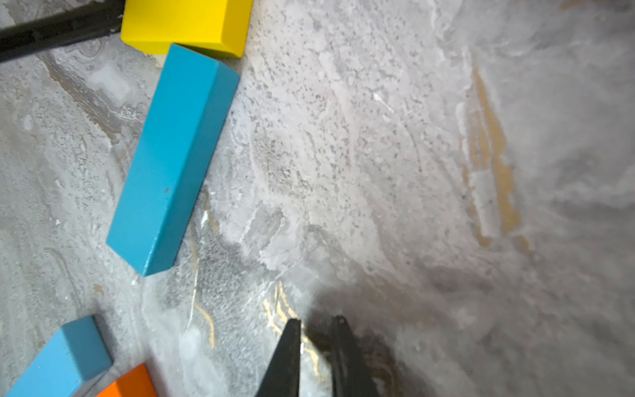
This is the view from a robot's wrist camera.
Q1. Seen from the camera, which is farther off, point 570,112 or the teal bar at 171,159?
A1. The teal bar at 171,159

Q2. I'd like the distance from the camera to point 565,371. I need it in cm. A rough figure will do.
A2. About 8 cm

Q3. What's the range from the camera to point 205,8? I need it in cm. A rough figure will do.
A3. About 10 cm

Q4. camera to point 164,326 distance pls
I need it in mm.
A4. About 131 mm

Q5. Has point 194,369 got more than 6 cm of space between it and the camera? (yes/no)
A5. Yes

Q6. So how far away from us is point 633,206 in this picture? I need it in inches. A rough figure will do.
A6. About 3 in

